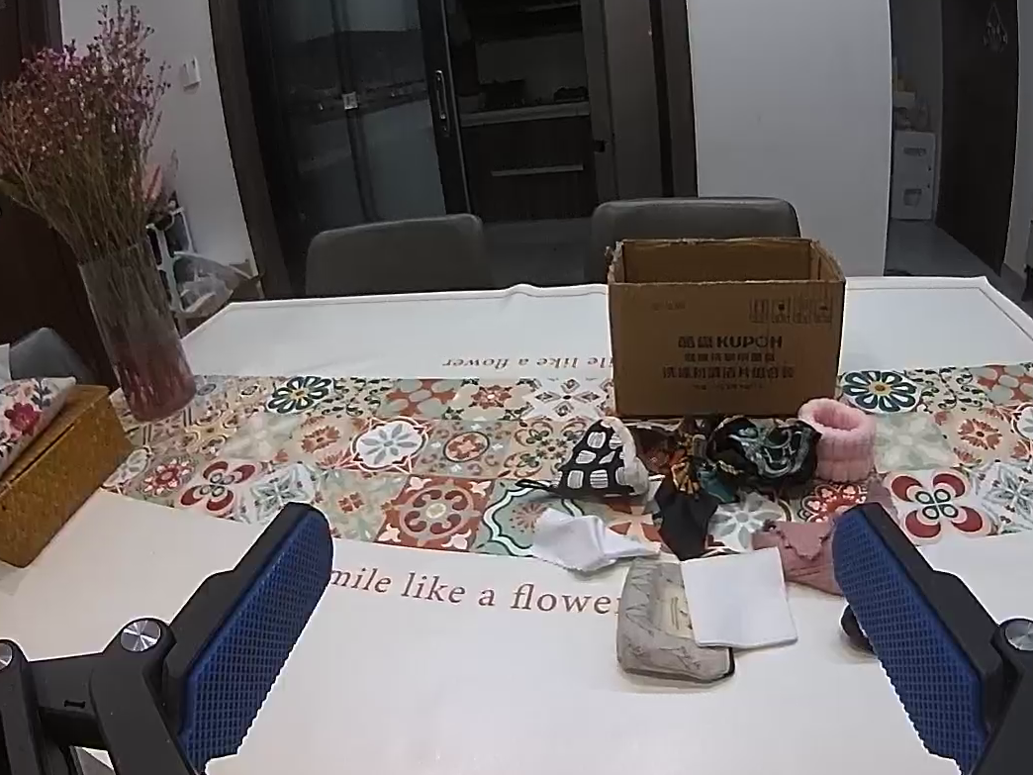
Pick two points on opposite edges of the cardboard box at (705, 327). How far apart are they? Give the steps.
Real size: about 22.6 cm
Edge pixels: (611, 328), (841, 326)
Apparent size = sqrt((841 - 611)^2 + (328 - 326)^2) = 230 px
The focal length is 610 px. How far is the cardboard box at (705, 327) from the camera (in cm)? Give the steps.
Depth = focal length * real size / apparent size = 610 * 22.6 / 230 = 59.9 cm
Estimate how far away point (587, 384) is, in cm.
71.1
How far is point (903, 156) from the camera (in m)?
3.348
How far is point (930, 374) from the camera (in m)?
0.647
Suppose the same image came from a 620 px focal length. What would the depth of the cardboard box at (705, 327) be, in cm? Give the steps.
Depth = focal length * real size / apparent size = 620 * 22.6 / 230 = 60.9 cm
